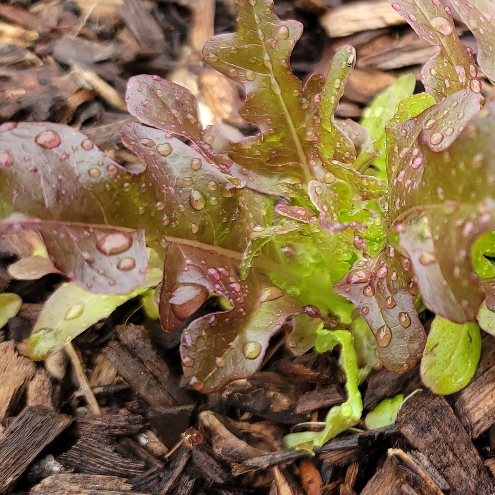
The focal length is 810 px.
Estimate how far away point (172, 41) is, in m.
0.327
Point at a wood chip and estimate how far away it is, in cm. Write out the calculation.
Location: (360, 17)
Opposite edges: (321, 23), (397, 12)
Span in the image = sqrt((397 - 321)^2 + (23 - 12)^2) = 77 px
Real span: about 3.1 cm
Distance from the camera = focal length * real span / span in the image = 810 * 3.1 / 77 = 32.6 cm
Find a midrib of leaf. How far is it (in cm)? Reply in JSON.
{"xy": [282, 101], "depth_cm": 22.9}
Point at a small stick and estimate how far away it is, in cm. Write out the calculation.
Location: (82, 379)
Opposite edges: (67, 343), (96, 413)
Span in the image = sqrt((96 - 67)^2 + (413 - 343)^2) = 76 px
Real span: about 2.4 cm
Distance from the camera = focal length * real span / span in the image = 810 * 2.4 / 76 = 25.6 cm
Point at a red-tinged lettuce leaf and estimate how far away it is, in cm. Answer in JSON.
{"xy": [263, 76], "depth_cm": 22.6}
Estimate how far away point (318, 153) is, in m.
0.234
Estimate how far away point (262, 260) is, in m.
0.230
